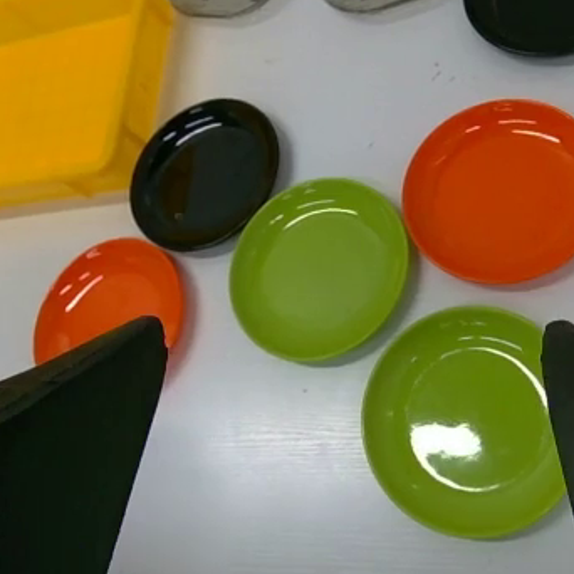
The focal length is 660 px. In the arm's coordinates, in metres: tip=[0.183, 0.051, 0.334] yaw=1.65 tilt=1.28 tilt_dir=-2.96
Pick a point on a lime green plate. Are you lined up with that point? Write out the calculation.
Lime green plate: at (459, 438)
Spot straight below the gripper: (534, 455)
Gap right in the image: about -0.049 m
Gap up in the image: about 0.012 m
Image right, in the arm's axes = (cos(yaw), sin(yaw)) = (cos(1.65), sin(1.65)) = (-0.079, 0.997)
Image up, in the arm's axes = (-sin(yaw), cos(yaw)) = (-0.997, -0.079)
Move = gap right * image right + gap up * image up = -0.049 * (-0.079, 0.997) + 0.012 * (-0.997, -0.079) = (-0.008, -0.050) m
Target = tip + move = (0.183, 0.051) + (-0.008, -0.050) = (0.175, 0.001) m
Distance to move = sqrt((-0.008)^2 + (-0.050)^2) = 0.051 m
Lined up (within 0.02 m)? 0.051 >= 0.02, so no
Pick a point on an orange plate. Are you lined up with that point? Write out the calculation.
Orange plate: at (504, 190)
Spot straight below the gripper: (534, 455)
Gap right in the image: about -0.006 m
Gap up in the image: about 0.193 m
Image right, in the arm's axes = (cos(yaw), sin(yaw)) = (cos(1.65), sin(1.65)) = (-0.079, 0.997)
Image up, in the arm's axes = (-sin(yaw), cos(yaw)) = (-0.997, -0.079)
Move = gap right * image right + gap up * image up = -0.006 * (-0.079, 0.997) + 0.193 * (-0.997, -0.079) = (-0.192, -0.021) m
Target = tip + move = (0.183, 0.051) + (-0.192, -0.021) = (-0.009, 0.030) m
Distance to move = sqrt((-0.192)^2 + (-0.021)^2) = 0.193 m
Lined up (within 0.02 m)? 0.193 >= 0.02, so no
